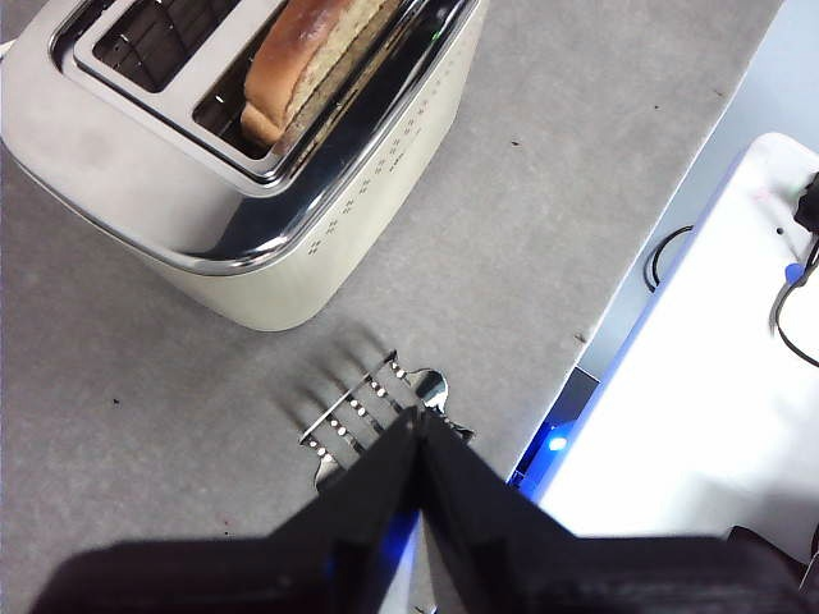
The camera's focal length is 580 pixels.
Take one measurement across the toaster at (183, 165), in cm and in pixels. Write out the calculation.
Actual size ≈ 23.6 cm
Edges: (21, 165), (425, 165)
Size in pixels = 425 - 21 = 404 px
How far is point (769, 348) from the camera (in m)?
0.449
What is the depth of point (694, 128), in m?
0.485
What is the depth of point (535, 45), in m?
0.487
